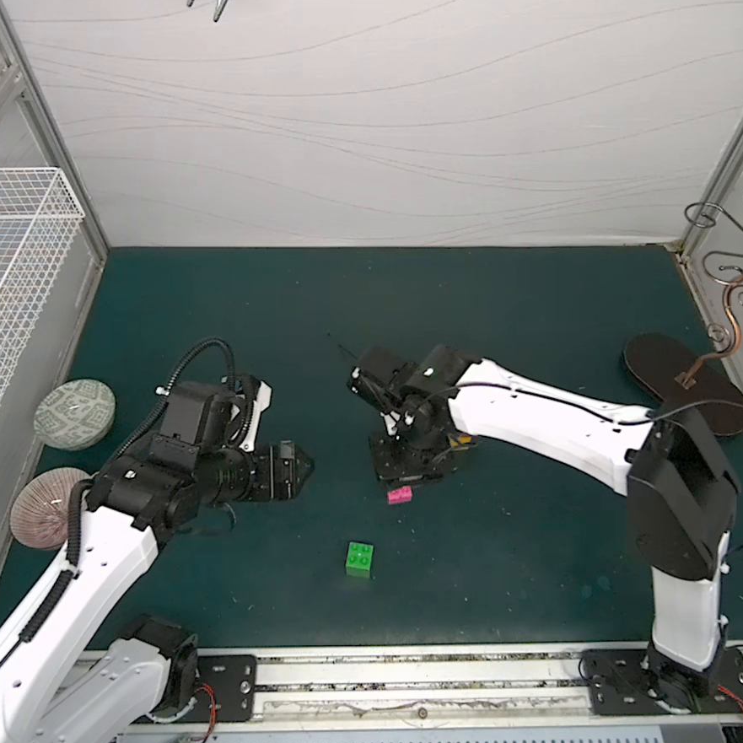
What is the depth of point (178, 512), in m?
0.555
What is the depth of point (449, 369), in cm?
62.6
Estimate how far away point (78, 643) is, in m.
0.469
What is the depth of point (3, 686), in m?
0.420
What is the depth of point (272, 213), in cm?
120.6
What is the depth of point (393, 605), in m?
0.815
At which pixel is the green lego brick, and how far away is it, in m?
(358, 558), 0.819 m
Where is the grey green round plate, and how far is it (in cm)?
(77, 414), 98.1 cm
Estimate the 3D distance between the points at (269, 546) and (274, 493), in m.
0.214
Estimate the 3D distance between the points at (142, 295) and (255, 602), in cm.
61.6
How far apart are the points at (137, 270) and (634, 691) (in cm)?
105.8
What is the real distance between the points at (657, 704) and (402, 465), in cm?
41.7
